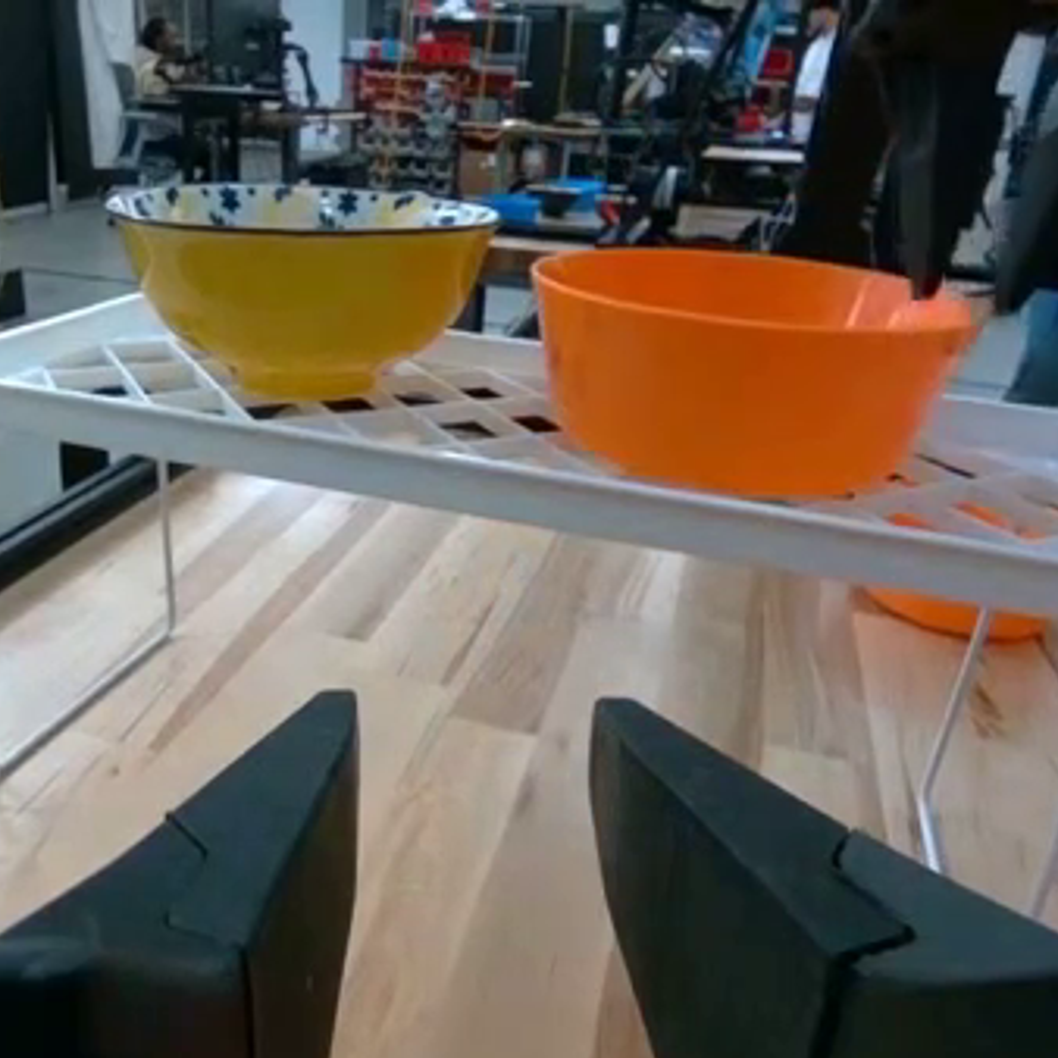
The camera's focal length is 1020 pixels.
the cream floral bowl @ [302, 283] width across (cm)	9.8
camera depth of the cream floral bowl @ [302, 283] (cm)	27.8
